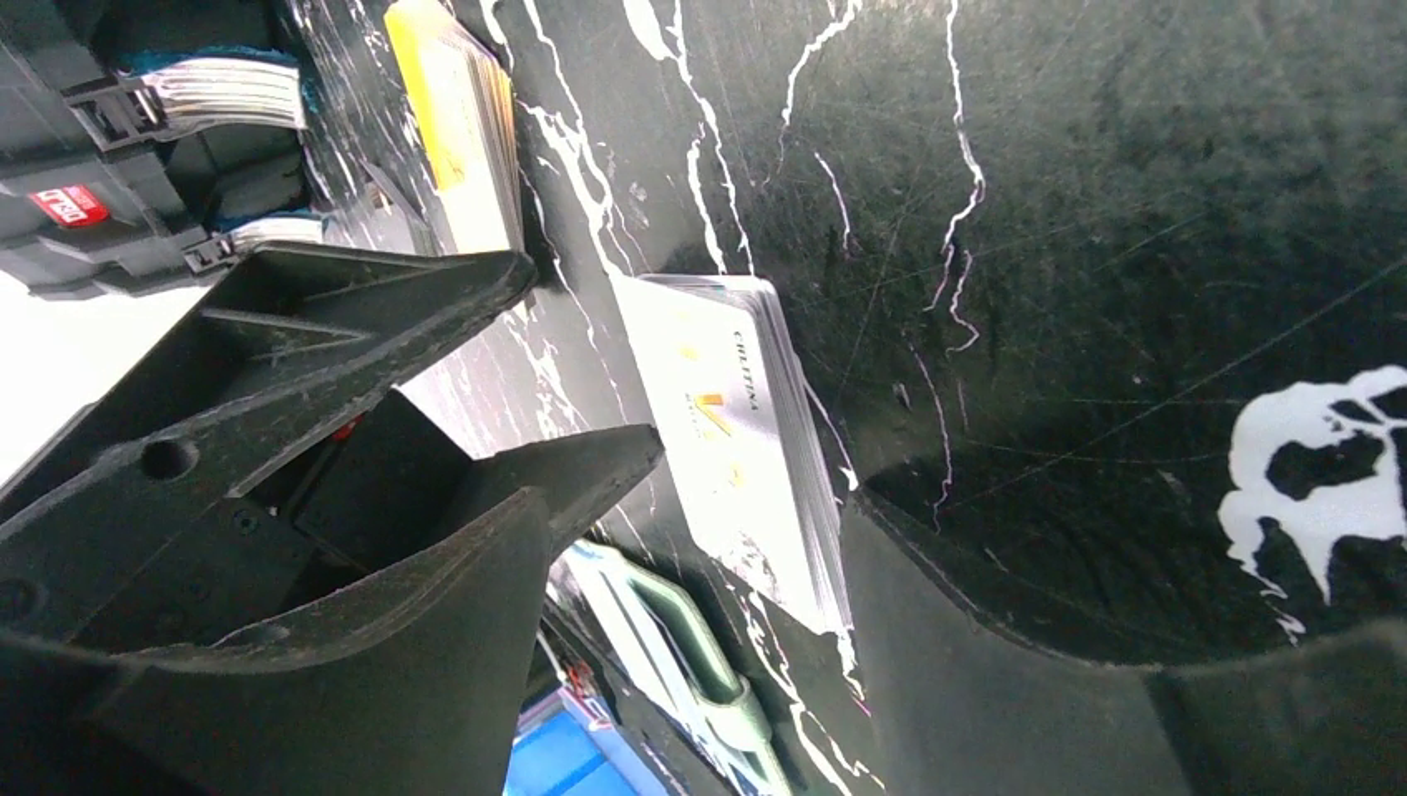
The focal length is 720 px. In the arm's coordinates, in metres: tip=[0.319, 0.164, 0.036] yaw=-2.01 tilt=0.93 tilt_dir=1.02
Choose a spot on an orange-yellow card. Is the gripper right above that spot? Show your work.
Orange-yellow card: at (448, 118)
Going straight down, the gripper lands at: (760, 458)
Offset right in the picture ≈ -0.138 m
Offset up in the picture ≈ 0.029 m
Picture right, in the arm's axes = (cos(yaw), sin(yaw)) = (cos(-2.01), sin(-2.01)) = (-0.425, -0.905)
Picture up, in the arm's axes = (-sin(yaw), cos(yaw)) = (0.905, -0.425)
Move = offset right × picture right + offset up × picture up = -0.138 × (-0.425, -0.905) + 0.029 × (0.905, -0.425) = (0.085, 0.113) m
New position = tip + move = (0.319, 0.164) + (0.085, 0.113) = (0.404, 0.277) m
Distance to move = √(0.085² + 0.113²) = 0.141 m
Lined up (within 0.02 m)? 0.141 ≥ 0.02, so no
